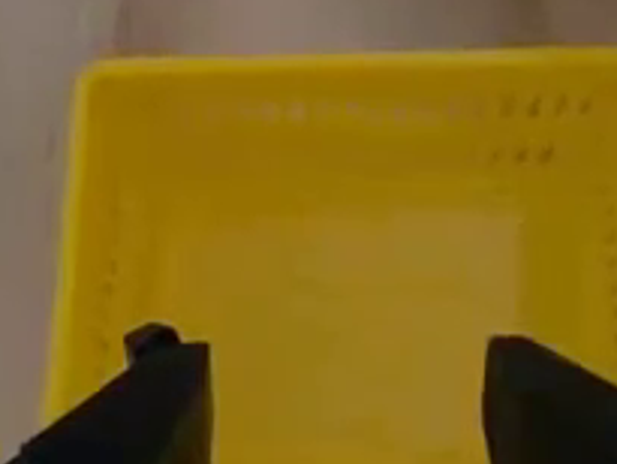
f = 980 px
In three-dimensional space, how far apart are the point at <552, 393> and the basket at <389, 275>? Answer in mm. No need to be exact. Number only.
210

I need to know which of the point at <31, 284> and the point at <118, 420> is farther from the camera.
point at <31, 284>

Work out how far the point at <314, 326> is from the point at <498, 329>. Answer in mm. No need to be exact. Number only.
55

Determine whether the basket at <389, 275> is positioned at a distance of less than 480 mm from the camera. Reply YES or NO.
YES.

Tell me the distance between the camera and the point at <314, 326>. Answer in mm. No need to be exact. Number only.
296

